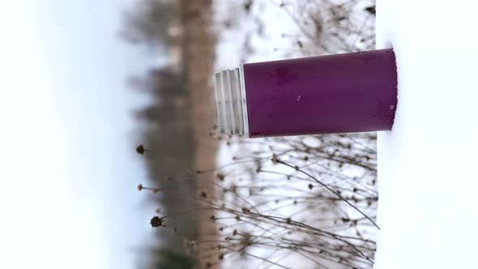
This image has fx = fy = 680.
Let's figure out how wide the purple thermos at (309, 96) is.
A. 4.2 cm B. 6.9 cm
B.
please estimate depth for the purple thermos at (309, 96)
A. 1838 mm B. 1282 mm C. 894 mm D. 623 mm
D.
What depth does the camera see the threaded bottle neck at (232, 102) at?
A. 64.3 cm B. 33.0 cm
A.
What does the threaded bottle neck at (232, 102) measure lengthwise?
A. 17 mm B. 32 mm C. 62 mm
C.
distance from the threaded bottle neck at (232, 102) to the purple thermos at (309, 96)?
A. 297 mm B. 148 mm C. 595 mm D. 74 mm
D.
